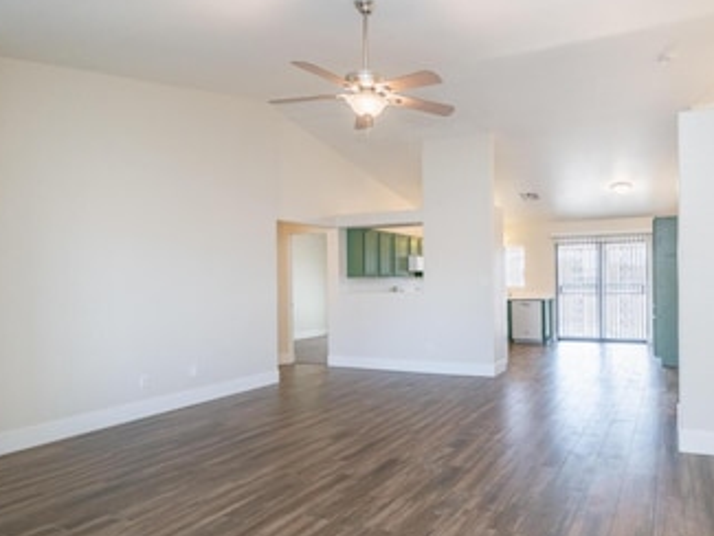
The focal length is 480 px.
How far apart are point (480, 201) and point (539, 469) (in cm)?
372

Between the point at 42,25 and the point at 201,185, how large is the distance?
2021 millimetres

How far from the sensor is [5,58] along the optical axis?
473 centimetres

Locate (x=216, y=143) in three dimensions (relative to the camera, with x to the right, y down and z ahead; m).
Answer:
(-1.37, -1.36, 6.00)

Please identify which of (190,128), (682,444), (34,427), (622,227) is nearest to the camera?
(682,444)

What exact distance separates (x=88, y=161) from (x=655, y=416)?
558cm

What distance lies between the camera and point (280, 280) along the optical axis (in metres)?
8.25

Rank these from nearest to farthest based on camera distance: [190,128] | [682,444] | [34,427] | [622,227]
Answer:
[682,444] → [34,427] → [190,128] → [622,227]

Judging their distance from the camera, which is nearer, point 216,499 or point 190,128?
point 216,499

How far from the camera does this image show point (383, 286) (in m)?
7.95

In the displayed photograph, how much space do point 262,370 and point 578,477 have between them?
434 centimetres

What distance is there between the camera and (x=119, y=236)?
5299mm

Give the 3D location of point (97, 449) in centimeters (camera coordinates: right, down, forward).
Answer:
(-187, 142, 449)

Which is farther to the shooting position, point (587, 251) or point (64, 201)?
point (587, 251)

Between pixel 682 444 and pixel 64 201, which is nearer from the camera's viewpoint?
pixel 682 444

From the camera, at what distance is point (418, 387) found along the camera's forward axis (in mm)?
5676

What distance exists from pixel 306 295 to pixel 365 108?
7.99 meters

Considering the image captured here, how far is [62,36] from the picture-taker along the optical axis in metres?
4.28

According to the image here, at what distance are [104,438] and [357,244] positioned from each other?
3816mm

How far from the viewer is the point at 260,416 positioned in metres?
5.02

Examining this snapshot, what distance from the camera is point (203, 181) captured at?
5.90 meters

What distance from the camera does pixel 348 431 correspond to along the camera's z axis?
4269mm

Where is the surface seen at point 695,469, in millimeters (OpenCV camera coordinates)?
(2248, 1354, 2704)
